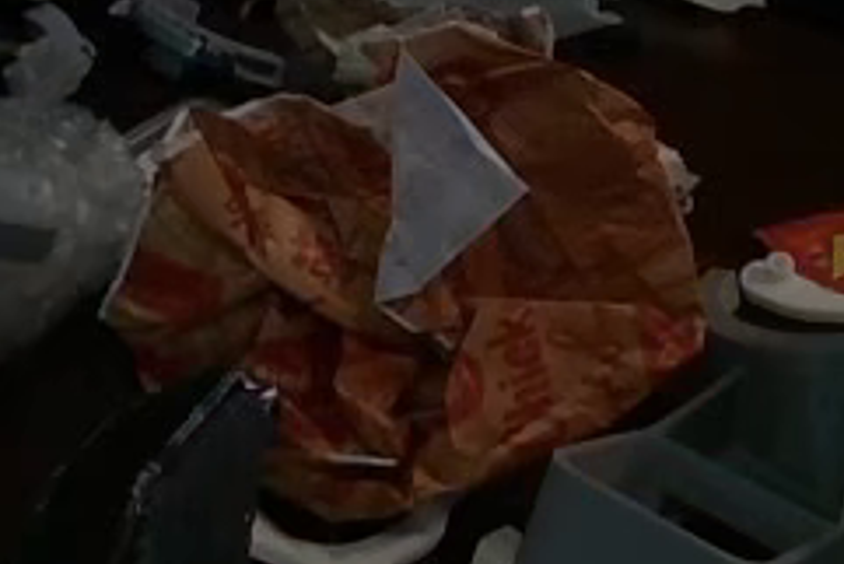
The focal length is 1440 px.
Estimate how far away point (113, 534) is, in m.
0.081
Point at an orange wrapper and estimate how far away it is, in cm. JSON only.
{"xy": [569, 310], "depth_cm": 31.4}
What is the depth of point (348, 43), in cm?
48.1
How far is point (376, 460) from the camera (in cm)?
30.7
